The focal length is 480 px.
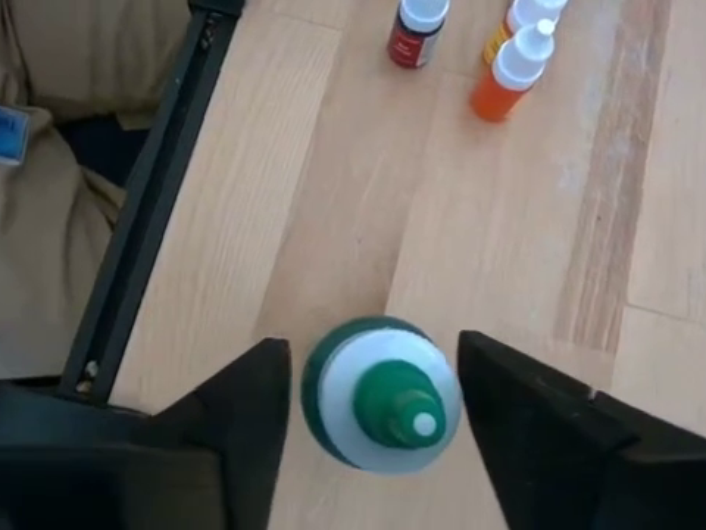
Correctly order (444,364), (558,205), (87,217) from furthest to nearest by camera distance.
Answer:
(87,217) > (558,205) > (444,364)

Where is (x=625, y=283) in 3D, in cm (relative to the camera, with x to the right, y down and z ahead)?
(10.8, 0.7, 19.3)

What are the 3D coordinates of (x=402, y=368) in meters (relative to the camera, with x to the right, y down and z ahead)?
(0.008, 0.018, 0.081)

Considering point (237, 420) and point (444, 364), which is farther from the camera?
point (444, 364)

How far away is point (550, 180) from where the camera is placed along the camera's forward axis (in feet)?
0.65

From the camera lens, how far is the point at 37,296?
0.35 metres

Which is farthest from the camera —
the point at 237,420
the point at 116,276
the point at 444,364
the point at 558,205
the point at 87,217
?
the point at 87,217

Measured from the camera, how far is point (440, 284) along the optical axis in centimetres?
18.6

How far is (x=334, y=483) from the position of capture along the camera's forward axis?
169 millimetres

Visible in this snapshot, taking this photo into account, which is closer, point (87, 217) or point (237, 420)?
point (237, 420)

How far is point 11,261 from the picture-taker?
1.173 feet

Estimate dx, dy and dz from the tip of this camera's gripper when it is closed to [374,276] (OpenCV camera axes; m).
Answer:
(0.003, -0.015, 0.074)

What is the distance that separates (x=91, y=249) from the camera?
1.259ft

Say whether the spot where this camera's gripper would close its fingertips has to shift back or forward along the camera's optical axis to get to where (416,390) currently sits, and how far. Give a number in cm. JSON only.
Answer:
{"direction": "back", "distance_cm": 3.7}

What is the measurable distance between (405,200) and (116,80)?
390mm

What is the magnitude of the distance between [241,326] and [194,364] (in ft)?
0.07

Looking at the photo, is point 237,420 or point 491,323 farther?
point 491,323

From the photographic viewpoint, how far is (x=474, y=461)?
175mm

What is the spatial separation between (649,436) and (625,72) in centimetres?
19.8

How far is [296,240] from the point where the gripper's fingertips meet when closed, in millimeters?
84

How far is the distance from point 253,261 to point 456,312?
0.08m

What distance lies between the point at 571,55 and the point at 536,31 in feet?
0.20

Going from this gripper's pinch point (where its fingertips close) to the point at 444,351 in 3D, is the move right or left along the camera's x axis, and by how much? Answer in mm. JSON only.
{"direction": "right", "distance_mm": 30}

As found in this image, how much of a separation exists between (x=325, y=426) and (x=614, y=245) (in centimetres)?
16.0

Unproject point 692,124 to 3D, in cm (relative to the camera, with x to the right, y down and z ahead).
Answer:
(14.5, -6.0, 20.8)

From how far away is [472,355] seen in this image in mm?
99

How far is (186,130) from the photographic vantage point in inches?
7.37
